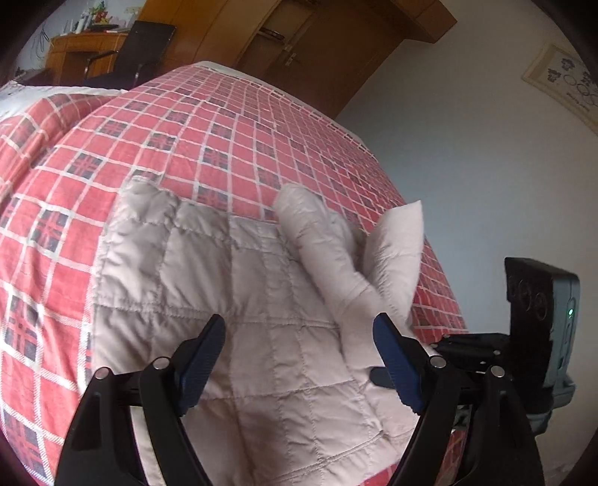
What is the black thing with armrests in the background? A chair
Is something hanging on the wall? Yes, a framed picture hangs on the wall.
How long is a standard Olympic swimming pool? 50 metres
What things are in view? Bed, checked bedspread, quilted beige fabric, chair, desk, wooden cabinets, framed picture, robot grippers, black device
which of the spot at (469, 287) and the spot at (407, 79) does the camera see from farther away Comparing the spot at (469, 287) with the spot at (407, 79), the object at greater depth is the spot at (407, 79).
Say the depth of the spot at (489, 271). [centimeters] In camera coordinates, the spot at (489, 271) has a depth of 87.2 centimeters.
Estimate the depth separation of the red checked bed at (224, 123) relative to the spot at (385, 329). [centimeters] Subtracting the depth of the spot at (385, 329) from that of the red checked bed at (224, 123) gives 30.6 centimeters.
